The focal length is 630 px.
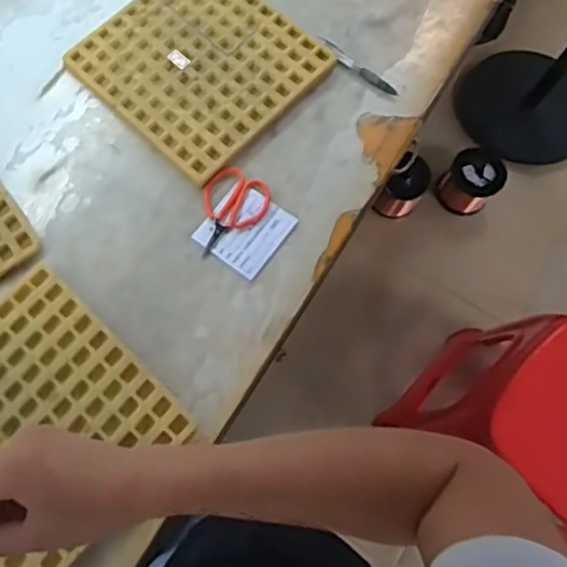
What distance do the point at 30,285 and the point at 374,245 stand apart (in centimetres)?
105.2

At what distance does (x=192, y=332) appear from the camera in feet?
2.331

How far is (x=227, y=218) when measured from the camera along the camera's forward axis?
0.761 metres

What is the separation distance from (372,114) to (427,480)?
1.782ft

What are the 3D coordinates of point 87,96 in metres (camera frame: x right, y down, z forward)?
(-0.254, -0.244, 0.788)

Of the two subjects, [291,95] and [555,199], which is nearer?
[291,95]

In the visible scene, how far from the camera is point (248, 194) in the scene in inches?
30.36

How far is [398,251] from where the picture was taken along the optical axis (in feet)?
5.284

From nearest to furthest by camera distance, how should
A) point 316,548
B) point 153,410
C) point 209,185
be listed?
point 316,548, point 153,410, point 209,185

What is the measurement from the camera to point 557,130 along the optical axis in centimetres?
169.2

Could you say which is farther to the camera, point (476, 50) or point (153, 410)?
point (476, 50)

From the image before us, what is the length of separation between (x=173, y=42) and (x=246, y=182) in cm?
22.3

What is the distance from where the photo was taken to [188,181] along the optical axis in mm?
762

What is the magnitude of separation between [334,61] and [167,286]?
37.3 centimetres

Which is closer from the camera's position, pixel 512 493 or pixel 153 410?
pixel 512 493

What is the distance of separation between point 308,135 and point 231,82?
0.122m

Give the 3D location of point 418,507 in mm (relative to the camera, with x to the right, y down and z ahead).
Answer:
(80, 134, 408)

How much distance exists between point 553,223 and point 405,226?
0.469 metres

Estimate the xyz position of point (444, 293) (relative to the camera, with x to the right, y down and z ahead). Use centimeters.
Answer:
(38.5, 2.0, 159.3)

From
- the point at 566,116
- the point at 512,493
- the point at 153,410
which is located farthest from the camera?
the point at 566,116

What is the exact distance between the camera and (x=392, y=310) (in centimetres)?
159.9

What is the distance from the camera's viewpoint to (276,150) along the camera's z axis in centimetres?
80.5

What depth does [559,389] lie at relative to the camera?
104.0 centimetres
